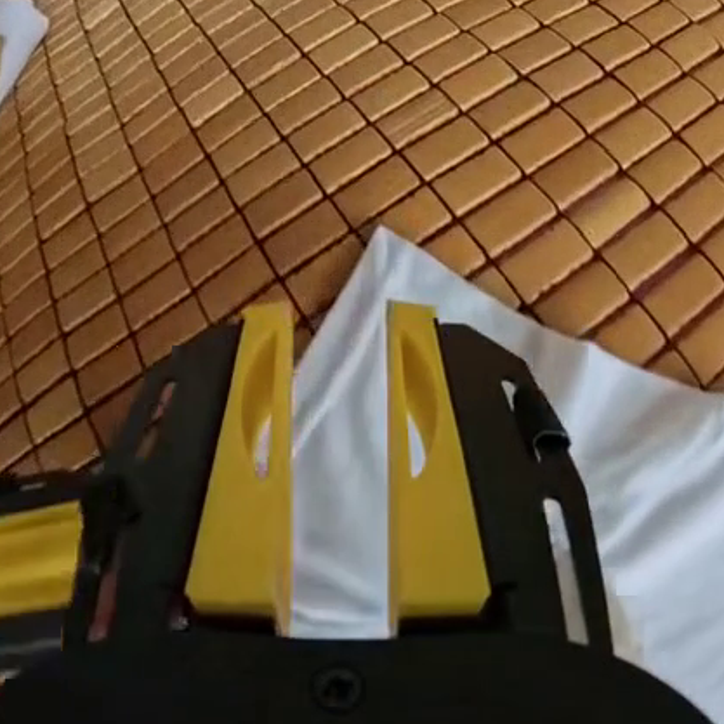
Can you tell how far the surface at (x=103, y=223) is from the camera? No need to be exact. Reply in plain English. I'd estimate 26 centimetres.
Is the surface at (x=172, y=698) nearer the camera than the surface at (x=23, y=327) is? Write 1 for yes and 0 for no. 1
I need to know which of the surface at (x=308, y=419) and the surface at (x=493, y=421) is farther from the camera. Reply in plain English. The surface at (x=308, y=419), by depth.
